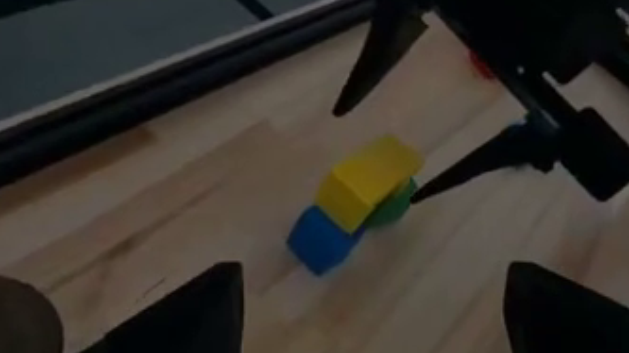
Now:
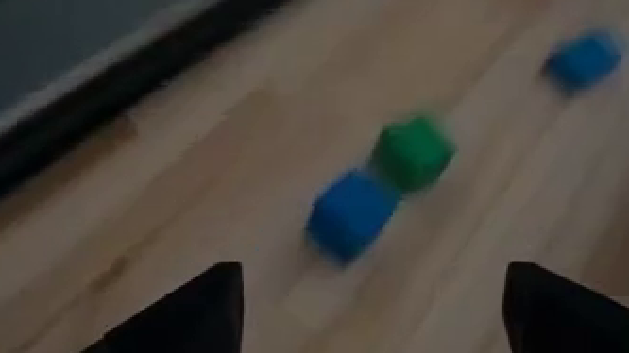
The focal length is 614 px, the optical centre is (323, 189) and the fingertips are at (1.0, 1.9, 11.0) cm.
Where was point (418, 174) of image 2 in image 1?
[383, 213]
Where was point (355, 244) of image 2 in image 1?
[329, 259]
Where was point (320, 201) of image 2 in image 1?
[301, 220]
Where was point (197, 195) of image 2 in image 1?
[199, 198]
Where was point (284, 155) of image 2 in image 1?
[274, 180]
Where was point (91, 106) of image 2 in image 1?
[99, 119]
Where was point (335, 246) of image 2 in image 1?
[311, 258]
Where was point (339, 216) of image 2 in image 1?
[316, 234]
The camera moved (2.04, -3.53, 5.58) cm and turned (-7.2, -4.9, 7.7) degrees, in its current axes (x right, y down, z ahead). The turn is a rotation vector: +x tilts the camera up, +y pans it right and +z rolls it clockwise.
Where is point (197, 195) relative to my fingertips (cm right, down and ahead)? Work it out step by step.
Match in image 1: (199, 198)
Lens distortion: small
Without the rotation = (199, 198) rotated by (7.2, 4.9, -7.7) degrees = (249, 134)
Parallax in y = 134 - 195 = -61 px
Pixels from centre = 134 - 189 = -55 px
Depth = (focal length · move down - pixels from centre · move ahead) / parallax = (614 · (-3.53) - (-55) · 5.58) / (-61) = (-2167.42 - (-306.9)) / (-61) = -1860.52 / (-61) = 30.5 cm
Right of the camera = (x - centre x) · depth / focal length = (197 - 323) · 30.5 / 614 = -6.3 cm
Down from the camera = (y - centre y) · depth / focal length = (195 - 189) · 30.5 / 614 = 0.3 cm
Offset = (right, down, depth) - fingertips = (-6.3, 0.3, 30.5) - (1.0, 1.9, 11.0) = (-7.3, -1.6, 19.5) cm
Is that point where the fingertips would close? no
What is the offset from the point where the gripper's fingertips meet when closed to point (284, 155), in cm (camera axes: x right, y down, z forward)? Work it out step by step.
Match in image 1: (274, 180)
Lens distortion: small
Without the rotation = (274, 180) rotated by (7.2, 4.9, -7.7) degrees = (320, 106)
Parallax in y = 106 - 155 = -49 px
Pixels from centre = 106 - 189 = -83 px
Depth = (focal length · move down - pixels from centre · move ahead) / parallax = (614 · (-3.53) - (-83) · 5.58) / (-49) = (-2167.42 - (-463.14)) / (-49) = -1704.28 / (-49) = 34.8 cm
Right of the camera = (x - centre x) · depth / focal length = (284 - 323) · 34.8 / 614 = -2.2 cm
Down from the camera = (y - centre y) · depth / focal length = (155 - 189) · 34.8 / 614 = -1.9 cm
Offset = (right, down, depth) - fingertips = (-2.2, -1.9, 34.8) - (1.0, 1.9, 11.0) = (-3.2, -3.8, 23.8) cm
Is that point where the fingertips would close? no
